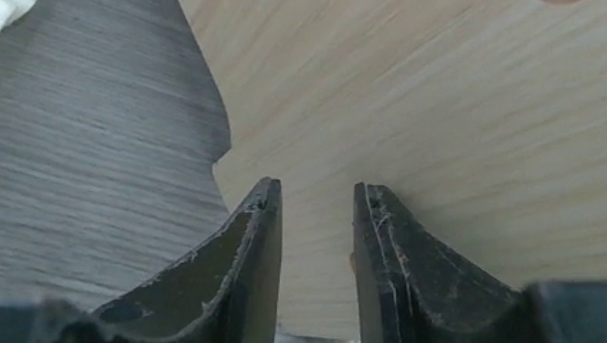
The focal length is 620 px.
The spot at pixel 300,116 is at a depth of 17.2 cm.
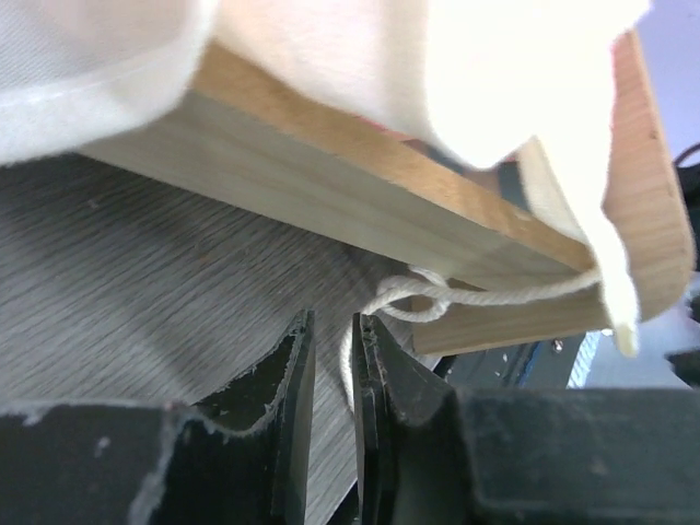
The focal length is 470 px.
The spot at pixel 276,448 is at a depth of 6.3 cm.
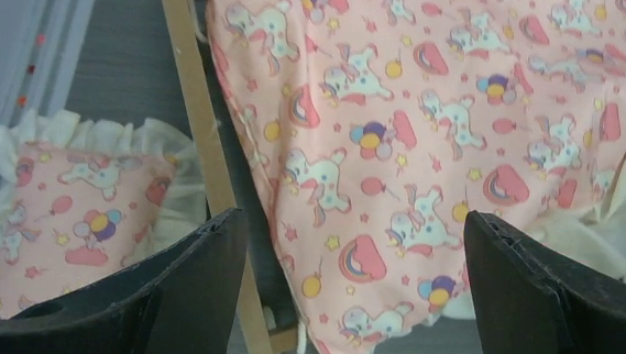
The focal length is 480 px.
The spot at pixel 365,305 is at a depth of 34.4 cm.
